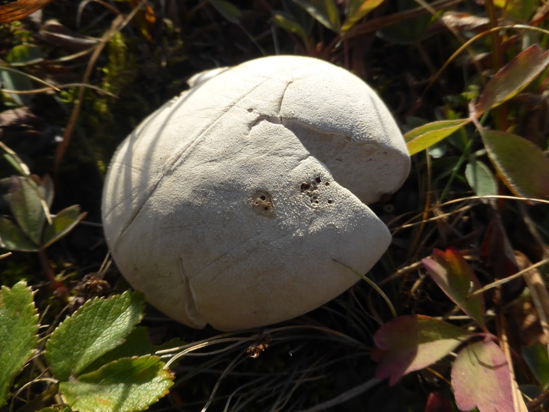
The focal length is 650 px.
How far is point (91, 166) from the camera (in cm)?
23.8
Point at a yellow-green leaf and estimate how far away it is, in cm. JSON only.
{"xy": [431, 134], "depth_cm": 20.9}
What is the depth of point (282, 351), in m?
0.208
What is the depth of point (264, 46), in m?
0.264
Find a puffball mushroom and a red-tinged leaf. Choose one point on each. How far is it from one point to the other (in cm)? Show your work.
Puffball mushroom: at (253, 192), depth: about 17.9 cm
Red-tinged leaf: at (412, 344), depth: about 19.4 cm
Gap across the image: about 6.5 cm
Depth gap = 19.4 - 17.9 = 1.5 cm
Total distance = sqrt(gap across the image^2 + depth gap^2) = sqrt(6.5^2 + 1.5^2) = 6.7 cm
